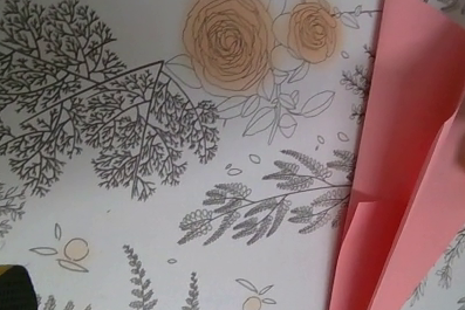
Query: Would you say the paper @ [412, 190] is left or right of the gripper? Answer in JSON.
Result: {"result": "right"}
Query: Determine if the end effector, advanced 0.06 metres along its pointing direction, would still be short of the paper @ [412, 190]. Answer in JSON.
Result: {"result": true}
